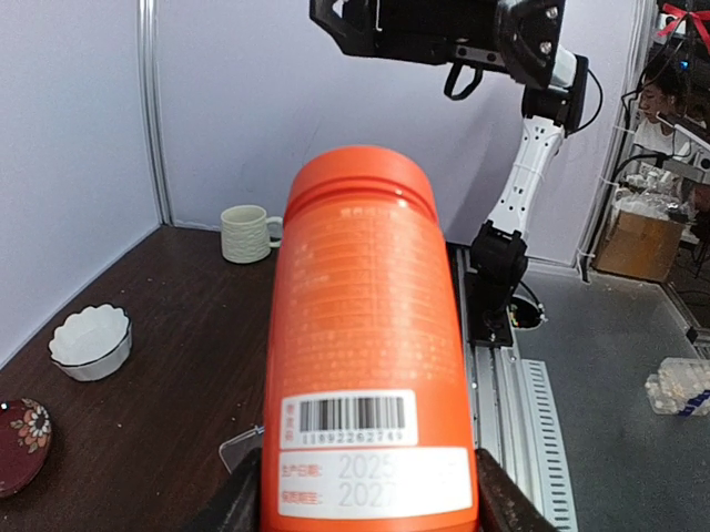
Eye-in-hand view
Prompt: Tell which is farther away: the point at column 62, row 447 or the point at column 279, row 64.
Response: point at column 279, row 64

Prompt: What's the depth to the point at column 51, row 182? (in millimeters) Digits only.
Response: 500

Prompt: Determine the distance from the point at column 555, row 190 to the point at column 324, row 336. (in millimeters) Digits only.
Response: 755

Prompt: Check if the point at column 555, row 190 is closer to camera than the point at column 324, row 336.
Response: No

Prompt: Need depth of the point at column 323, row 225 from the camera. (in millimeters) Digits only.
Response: 93

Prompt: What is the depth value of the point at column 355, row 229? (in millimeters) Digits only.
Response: 90

